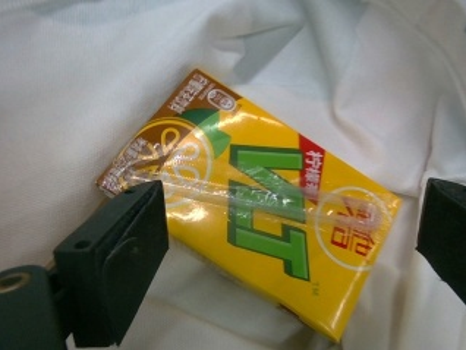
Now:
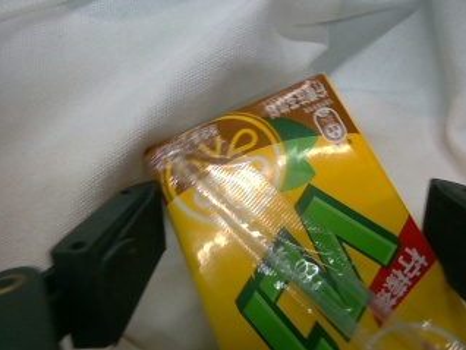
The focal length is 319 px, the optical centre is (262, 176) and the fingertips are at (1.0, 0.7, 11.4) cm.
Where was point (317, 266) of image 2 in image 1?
[263, 191]
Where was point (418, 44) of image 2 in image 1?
[308, 51]
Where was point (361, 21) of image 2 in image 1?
[266, 35]
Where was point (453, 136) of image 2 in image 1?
[338, 112]
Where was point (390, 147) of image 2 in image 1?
[298, 122]
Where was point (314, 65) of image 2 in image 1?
[236, 68]
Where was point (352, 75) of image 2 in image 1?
[264, 75]
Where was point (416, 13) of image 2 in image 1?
[304, 29]
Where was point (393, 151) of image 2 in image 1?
[301, 125]
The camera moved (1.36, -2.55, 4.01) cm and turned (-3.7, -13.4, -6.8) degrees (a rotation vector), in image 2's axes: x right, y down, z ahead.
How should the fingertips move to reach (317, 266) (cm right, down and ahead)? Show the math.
Match in image 1: (263, 191)
Lens distortion: small
Corrected for the turn = (263, 191) rotated by (3.7, 13.4, 6.8) degrees = (338, 175)
Parallax in y = 175 - 266 = -91 px
Pixels from centre = 175 - 176 = -1 px
Depth = (focal length * move down - pixels from centre * move ahead) / parallax = (319 * (-2.55) - (-1) * 4.01) / (-91) = (-813.45 - (-4.01)) / (-91) = -809.44 / (-91) = 8.9 cm
Right of the camera = (x - centre x) * depth / focal length = (317 - 262) * 8.9 / 319 = 1.5 cm
Down from the camera = (y - centre y) * depth / focal length = (266 - 176) * 8.9 / 319 = 2.5 cm
From the fingertips = (right, down, depth) - fingertips = (1.5, 2.5, 8.9) - (1.0, 0.7, 11.4) = (0.5, 1.8, -2.5) cm
Would the fingertips close on that exact spot? maybe
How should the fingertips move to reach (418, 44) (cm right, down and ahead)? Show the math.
Match in image 1: (308, 51)
Lens distortion: small
Corrected for the turn = (308, 51) rotated by (3.7, 13.4, 6.8) degrees = (409, 28)
Parallax in y = 28 - 44 = -16 px
Pixels from centre = 28 - 176 = -148 px
Depth = (focal length * move down - pixels from centre * move ahead) / parallax = (319 * (-2.55) - (-148) * 4.01) / (-16) = (-813.45 - (-593.48)) / (-16) = -219.97 / (-16) = 13.7 cm
Right of the camera = (x - centre x) * depth / focal length = (418 - 262) * 13.7 / 319 = 6.7 cm
Down from the camera = (y - centre y) * depth / focal length = (44 - 176) * 13.7 / 319 = -5.7 cm
From the fingertips = (right, down, depth) - fingertips = (6.7, -5.7, 13.7) - (1.0, 0.7, 11.4) = (5.7, -6.4, 2.3) cm
Would the fingertips close on that exact spot? no
